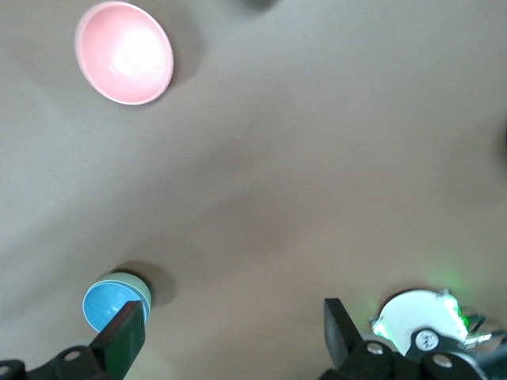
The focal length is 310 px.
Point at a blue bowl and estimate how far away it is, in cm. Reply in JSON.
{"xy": [115, 289], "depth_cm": 66.6}
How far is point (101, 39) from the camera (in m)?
0.460
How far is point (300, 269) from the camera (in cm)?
65.7
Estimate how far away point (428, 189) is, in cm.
56.7
